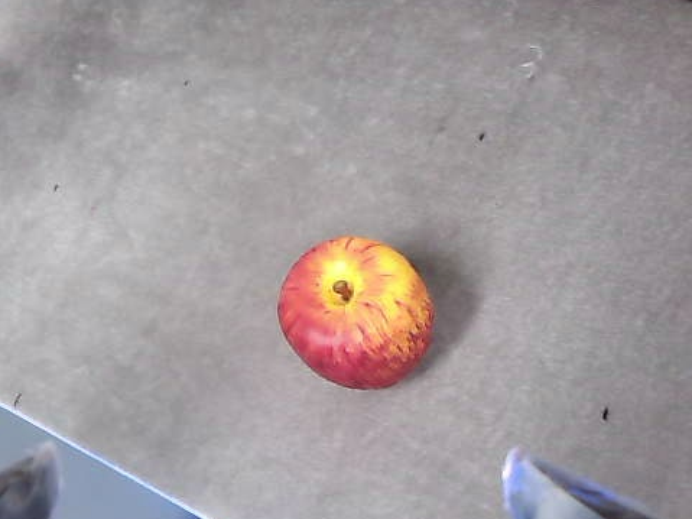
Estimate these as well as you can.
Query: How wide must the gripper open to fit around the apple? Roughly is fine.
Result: ~3 inches.
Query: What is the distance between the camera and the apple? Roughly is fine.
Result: ~12 inches.
